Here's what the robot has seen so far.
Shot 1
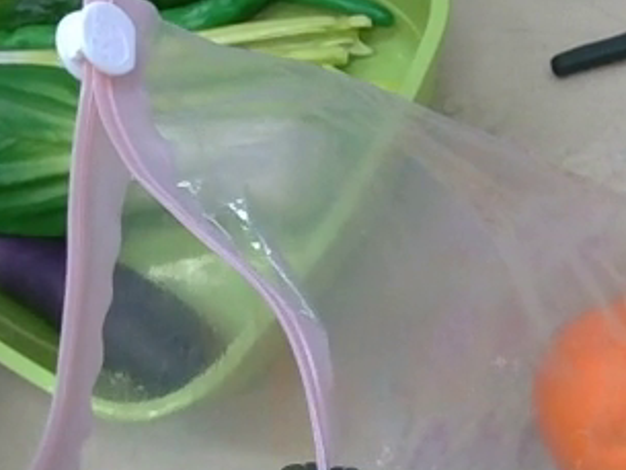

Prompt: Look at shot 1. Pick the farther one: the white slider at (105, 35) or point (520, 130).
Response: Point (520, 130)

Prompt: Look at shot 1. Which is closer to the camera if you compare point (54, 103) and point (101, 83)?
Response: Point (101, 83)

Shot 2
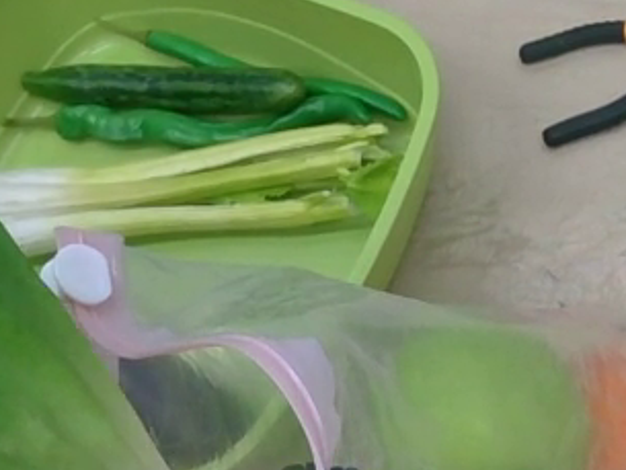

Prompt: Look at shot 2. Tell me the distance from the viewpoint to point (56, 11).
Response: About 63.3 cm

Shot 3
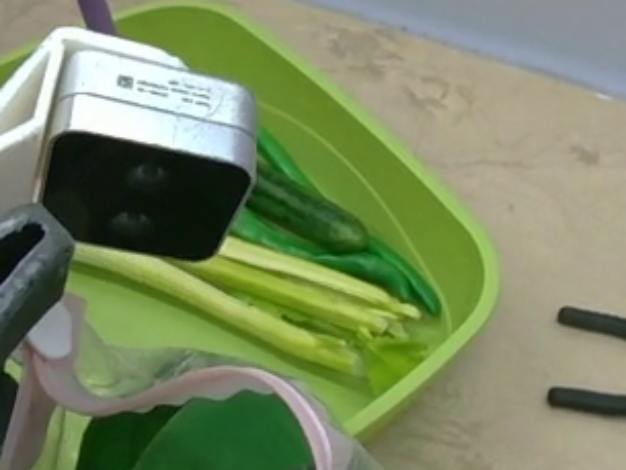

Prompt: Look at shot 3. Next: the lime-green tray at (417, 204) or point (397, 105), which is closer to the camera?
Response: The lime-green tray at (417, 204)

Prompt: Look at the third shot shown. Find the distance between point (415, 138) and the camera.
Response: About 65.7 cm

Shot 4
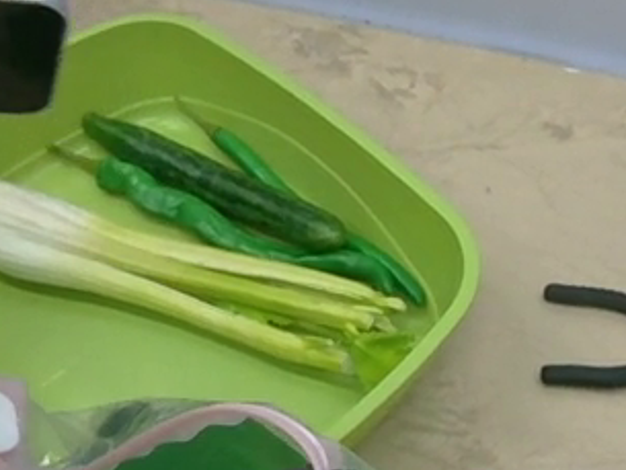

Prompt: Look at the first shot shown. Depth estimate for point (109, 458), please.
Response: About 46.7 cm

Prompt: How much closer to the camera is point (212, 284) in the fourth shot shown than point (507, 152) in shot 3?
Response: 10.0 cm

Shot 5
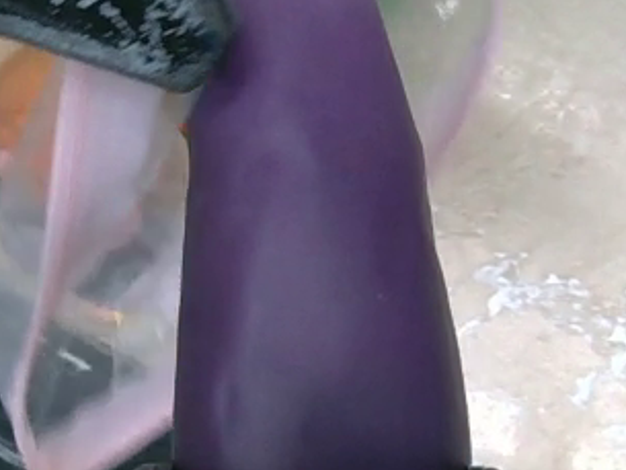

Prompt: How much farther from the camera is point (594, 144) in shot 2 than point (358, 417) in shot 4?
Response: 6.5 cm

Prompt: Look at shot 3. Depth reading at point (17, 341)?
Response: About 14.4 cm

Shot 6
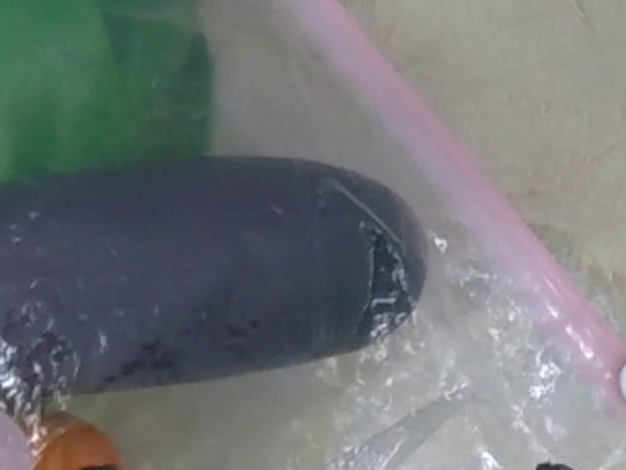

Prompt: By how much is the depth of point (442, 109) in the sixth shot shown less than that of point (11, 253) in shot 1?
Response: 19.1 cm

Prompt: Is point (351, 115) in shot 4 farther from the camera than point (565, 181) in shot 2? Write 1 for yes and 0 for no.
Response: 1

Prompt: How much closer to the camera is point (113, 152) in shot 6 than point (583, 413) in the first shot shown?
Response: 10.8 cm

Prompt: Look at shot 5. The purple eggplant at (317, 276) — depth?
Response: About 13.4 cm

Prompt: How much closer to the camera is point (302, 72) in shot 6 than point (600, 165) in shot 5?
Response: 10.0 cm

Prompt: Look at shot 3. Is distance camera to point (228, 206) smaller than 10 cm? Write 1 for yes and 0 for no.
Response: 0

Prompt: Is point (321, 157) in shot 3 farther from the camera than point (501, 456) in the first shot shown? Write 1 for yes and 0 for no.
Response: 1

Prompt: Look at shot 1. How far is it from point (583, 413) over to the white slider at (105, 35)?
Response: About 20.9 cm

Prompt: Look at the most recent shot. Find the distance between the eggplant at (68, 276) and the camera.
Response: About 17.5 cm

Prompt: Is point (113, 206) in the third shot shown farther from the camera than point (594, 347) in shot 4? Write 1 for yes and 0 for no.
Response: 0

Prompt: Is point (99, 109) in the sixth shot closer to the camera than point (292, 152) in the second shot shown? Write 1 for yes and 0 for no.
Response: 1

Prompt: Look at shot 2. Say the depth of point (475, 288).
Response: About 48.0 cm

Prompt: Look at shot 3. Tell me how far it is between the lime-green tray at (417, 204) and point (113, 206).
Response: About 35.5 cm

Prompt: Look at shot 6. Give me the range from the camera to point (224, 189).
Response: About 19.4 cm

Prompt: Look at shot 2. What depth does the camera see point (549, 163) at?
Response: About 49.3 cm

